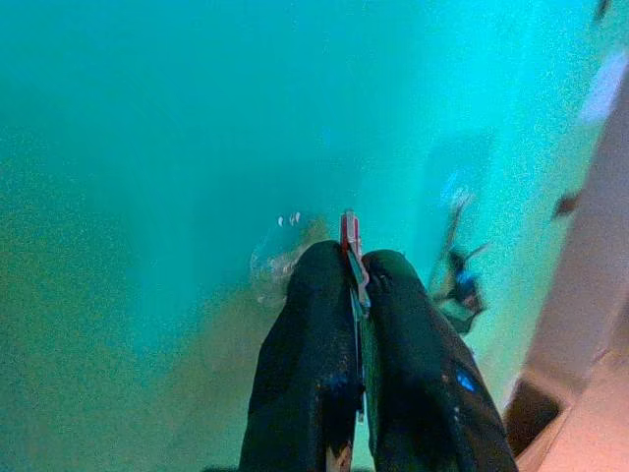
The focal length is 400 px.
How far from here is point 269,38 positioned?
8.0cm

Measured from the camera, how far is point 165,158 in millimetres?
74

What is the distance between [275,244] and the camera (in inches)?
3.96

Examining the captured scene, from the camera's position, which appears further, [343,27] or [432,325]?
[343,27]

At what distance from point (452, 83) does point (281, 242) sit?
84mm

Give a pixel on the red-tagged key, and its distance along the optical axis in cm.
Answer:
[350, 241], 9.8 cm

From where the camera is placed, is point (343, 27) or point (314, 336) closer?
point (314, 336)

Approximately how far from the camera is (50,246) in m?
0.067

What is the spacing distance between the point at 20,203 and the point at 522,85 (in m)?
0.193

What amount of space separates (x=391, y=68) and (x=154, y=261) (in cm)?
7.9

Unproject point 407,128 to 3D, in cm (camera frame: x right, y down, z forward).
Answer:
(2.9, -3.4, 12.4)

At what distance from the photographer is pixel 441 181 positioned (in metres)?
0.153

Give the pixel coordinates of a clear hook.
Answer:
[280,258]

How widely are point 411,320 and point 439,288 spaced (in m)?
0.123

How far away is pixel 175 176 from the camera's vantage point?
7.7cm

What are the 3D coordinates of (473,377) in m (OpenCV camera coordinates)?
(0.025, 0.023, 0.063)

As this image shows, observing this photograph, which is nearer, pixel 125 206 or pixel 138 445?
pixel 125 206

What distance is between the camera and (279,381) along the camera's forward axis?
64mm

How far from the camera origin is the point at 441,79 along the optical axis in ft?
0.424
